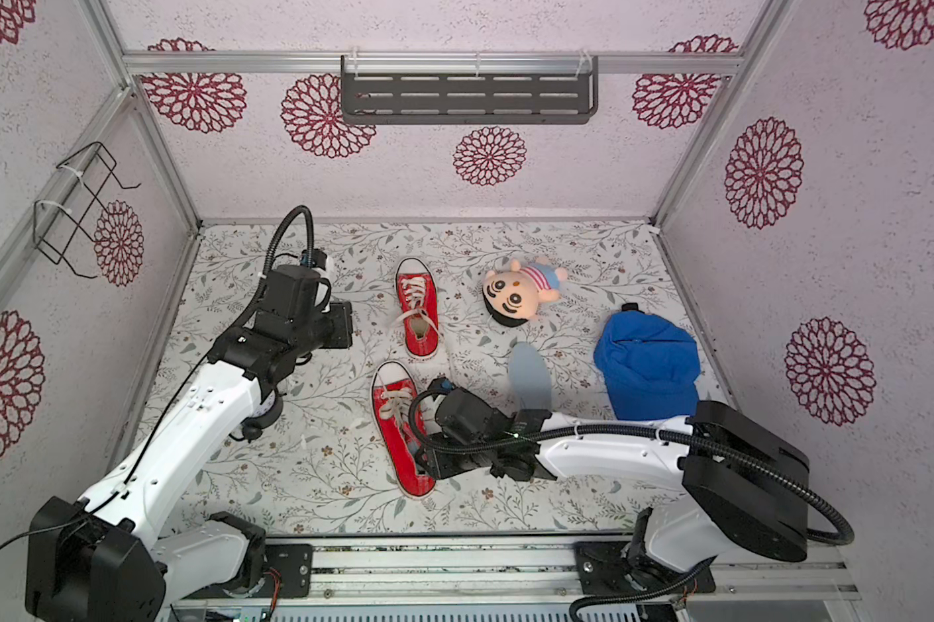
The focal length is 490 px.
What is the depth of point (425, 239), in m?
1.209
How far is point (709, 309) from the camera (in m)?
1.112
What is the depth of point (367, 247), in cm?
119.3
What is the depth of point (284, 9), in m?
0.887
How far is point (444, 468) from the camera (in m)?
0.742
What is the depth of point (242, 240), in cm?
119.9
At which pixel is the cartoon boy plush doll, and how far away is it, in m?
(513, 295), 0.990 m
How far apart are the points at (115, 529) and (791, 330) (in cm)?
102.9
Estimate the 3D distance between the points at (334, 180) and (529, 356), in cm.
60.5
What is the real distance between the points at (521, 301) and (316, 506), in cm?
52.8
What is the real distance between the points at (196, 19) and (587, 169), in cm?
89.0
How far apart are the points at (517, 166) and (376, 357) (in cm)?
56.4
